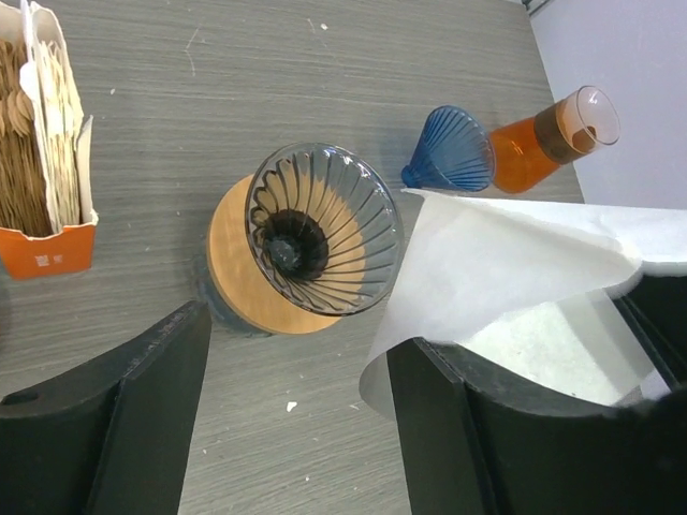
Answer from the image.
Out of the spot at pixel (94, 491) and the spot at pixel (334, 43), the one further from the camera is the spot at pixel (334, 43).
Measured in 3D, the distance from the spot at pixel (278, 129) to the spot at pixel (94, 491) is 17.4 in.
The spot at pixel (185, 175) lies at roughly 16.2 in from the camera.
